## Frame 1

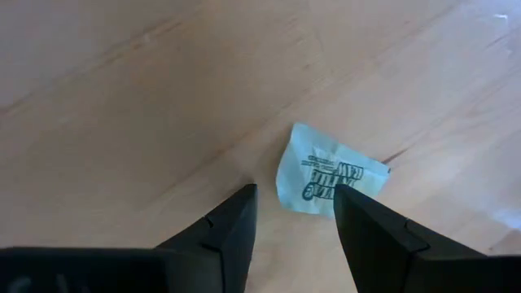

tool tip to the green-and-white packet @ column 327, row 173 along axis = 10 mm
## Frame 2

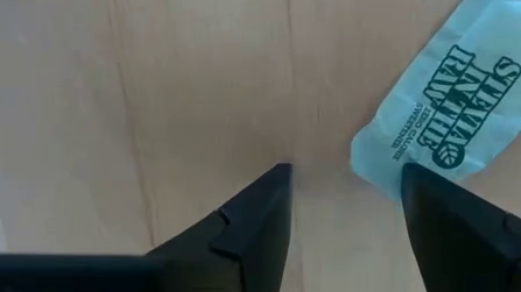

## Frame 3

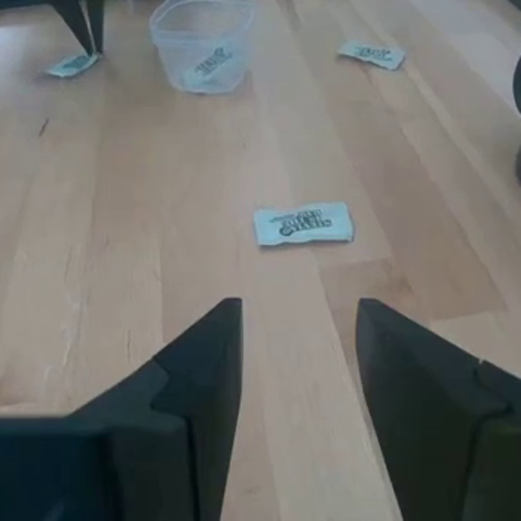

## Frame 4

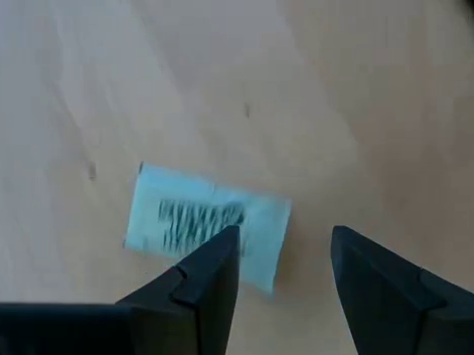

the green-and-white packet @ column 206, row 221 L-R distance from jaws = left: 25 mm
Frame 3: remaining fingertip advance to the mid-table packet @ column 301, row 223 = 203 mm
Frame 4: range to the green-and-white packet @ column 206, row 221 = 125 mm
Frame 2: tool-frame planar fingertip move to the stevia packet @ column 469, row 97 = right: 33 mm; up: 26 mm
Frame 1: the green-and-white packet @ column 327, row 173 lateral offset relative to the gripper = right: 18 mm
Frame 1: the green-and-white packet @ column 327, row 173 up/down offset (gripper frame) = up: 5 mm
